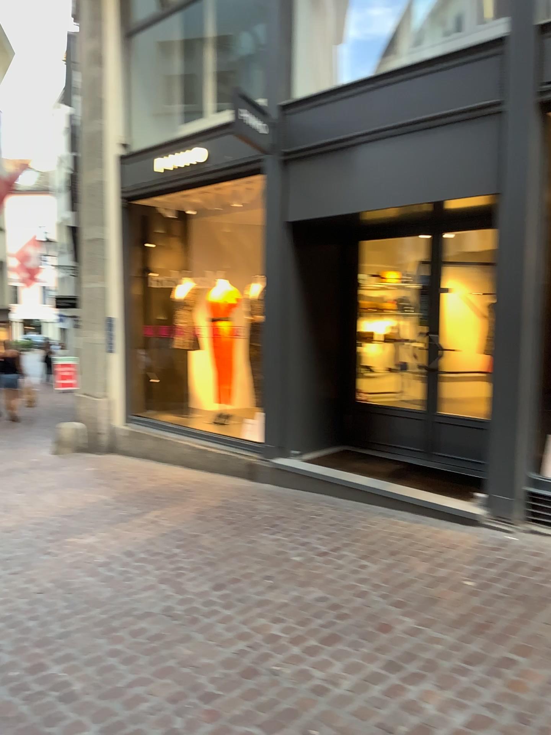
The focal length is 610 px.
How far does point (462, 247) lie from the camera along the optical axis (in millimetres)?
4332

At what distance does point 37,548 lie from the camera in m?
4.14

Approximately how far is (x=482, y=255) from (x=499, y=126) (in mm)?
847

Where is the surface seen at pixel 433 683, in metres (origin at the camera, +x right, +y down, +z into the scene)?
(0.62, 1.26, 2.38)

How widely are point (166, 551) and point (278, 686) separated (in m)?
1.70

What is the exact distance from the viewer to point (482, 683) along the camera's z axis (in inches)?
92.9

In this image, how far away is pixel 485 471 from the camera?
4.28 metres

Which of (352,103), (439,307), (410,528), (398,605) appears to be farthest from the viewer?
(352,103)

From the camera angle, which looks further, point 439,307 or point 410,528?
point 439,307

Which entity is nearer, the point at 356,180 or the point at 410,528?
the point at 410,528

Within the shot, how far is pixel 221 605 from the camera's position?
3166 millimetres

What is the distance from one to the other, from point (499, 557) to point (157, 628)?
6.64 feet

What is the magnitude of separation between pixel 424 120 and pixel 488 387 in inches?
78.7

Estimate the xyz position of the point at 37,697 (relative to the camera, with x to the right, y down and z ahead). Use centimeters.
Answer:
(-93, 133, 241)

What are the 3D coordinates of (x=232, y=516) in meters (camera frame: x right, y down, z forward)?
(-0.32, 1.20, 4.66)

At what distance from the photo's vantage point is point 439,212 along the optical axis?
4477mm

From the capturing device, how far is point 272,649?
107 inches

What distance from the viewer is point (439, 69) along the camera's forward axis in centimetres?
437

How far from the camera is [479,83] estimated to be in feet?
13.6

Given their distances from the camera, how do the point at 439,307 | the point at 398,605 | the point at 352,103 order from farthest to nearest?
the point at 352,103 > the point at 439,307 > the point at 398,605

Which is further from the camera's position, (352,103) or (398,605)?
(352,103)

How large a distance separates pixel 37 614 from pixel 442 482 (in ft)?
9.94

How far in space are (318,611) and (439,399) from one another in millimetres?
2104
